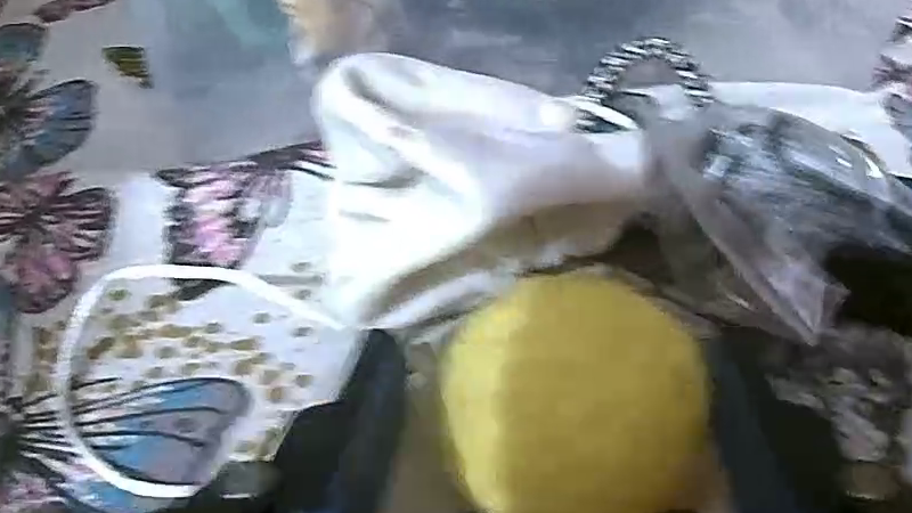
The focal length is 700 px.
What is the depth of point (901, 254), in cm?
13.7
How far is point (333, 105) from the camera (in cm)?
12.5
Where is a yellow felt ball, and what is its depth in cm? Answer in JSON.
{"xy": [572, 391], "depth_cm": 10.5}
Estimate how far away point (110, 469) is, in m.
0.106
